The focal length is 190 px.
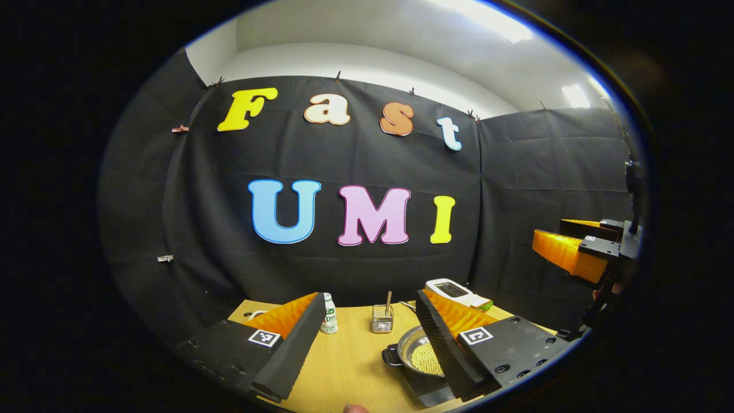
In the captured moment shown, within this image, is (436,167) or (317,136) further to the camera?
(436,167)

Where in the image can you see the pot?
(417,357)

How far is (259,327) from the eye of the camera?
0.070 metres

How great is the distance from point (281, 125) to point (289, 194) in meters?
0.407

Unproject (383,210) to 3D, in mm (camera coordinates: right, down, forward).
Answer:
(82, 0, 875)

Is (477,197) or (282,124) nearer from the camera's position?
(282,124)

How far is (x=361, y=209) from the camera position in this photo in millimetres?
852

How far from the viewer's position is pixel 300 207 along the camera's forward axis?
778mm

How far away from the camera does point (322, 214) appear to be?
806mm

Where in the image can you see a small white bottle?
(328, 313)

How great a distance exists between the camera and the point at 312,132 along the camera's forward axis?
2.630 feet

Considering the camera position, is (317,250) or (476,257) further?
(476,257)

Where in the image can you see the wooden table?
(350, 366)

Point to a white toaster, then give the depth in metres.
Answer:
[456,291], 0.561 metres

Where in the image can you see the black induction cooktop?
[427, 391]

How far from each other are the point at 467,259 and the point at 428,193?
552 millimetres

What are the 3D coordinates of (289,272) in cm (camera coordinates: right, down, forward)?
(-35.4, 32.7, 74.9)

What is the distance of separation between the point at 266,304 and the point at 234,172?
2.357 ft

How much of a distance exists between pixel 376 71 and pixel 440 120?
2.262 ft

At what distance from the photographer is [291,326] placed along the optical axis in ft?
0.265

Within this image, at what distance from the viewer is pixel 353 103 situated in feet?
2.852

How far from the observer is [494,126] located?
1.000 metres

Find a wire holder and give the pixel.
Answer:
(382,319)
